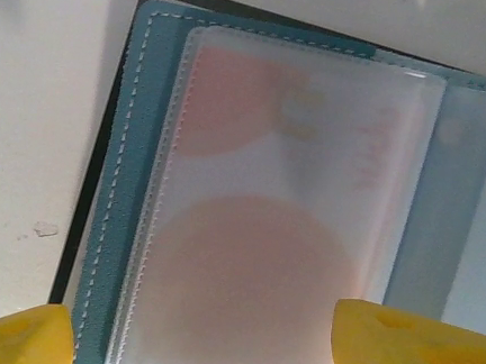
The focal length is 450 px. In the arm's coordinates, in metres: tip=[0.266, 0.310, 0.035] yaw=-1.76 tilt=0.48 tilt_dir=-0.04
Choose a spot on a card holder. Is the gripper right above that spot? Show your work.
Card holder: pixel (268, 226)
Going straight down, the gripper lands at: (203, 304)
Offset right in the picture: about 0.016 m
Offset up in the picture: about 0.018 m
Picture right, in the arm's axes = (cos(yaw), sin(yaw)) = (cos(-1.76), sin(-1.76)) = (-0.188, -0.982)
Picture up, in the arm's axes = (-sin(yaw), cos(yaw)) = (0.982, -0.188)
Move = offset right * picture right + offset up * picture up = 0.016 * (-0.188, -0.982) + 0.018 * (0.982, -0.188) = (0.015, -0.019) m
New position = tip + move = (0.266, 0.310) + (0.015, -0.019) = (0.281, 0.291) m
Distance to move = sqrt(0.015^2 + (-0.019)^2) = 0.024 m
Lined up (within 0.02 m)? 0.024 >= 0.02, so no
